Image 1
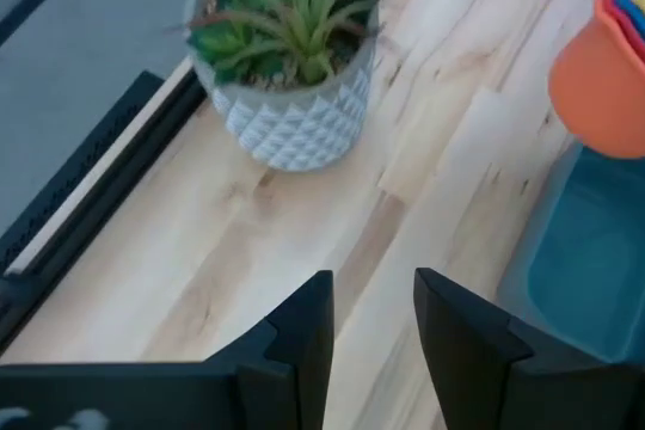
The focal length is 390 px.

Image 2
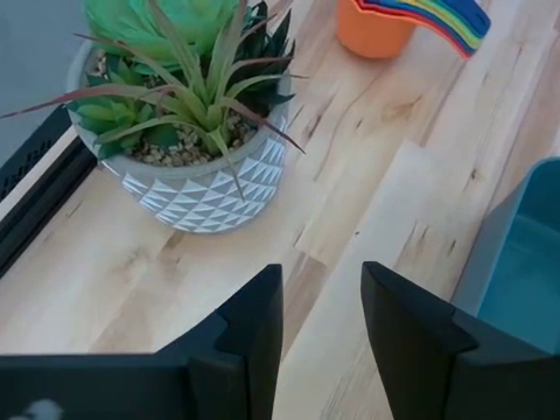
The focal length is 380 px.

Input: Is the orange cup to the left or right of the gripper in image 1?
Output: right
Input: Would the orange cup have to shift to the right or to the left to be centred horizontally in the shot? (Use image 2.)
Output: left
